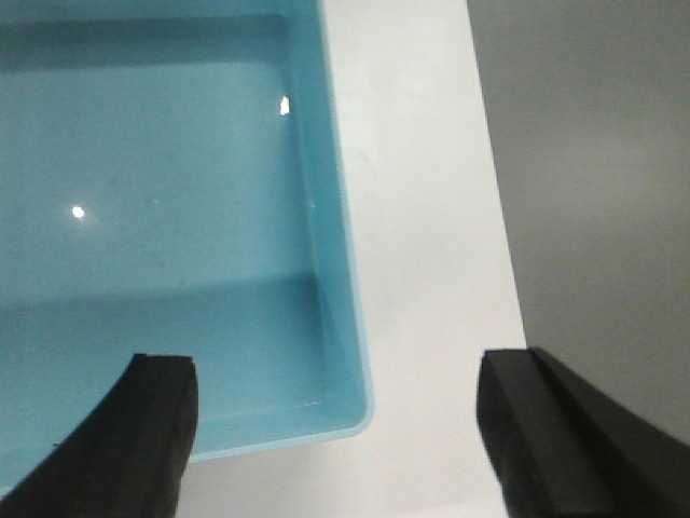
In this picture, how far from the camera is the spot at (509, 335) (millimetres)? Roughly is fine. 360 millimeters.
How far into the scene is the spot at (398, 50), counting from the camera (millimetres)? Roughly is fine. 396 millimeters.
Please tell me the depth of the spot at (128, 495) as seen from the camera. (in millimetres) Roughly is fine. 75 millimeters.
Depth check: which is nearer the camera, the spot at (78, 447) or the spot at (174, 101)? The spot at (78, 447).
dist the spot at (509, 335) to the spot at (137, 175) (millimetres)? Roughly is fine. 268 millimeters.
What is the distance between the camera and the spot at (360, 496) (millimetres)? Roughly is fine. 330 millimeters.
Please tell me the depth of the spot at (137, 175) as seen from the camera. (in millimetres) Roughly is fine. 350 millimeters.
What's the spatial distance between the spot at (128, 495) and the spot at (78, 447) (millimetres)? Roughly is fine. 13 millimeters.
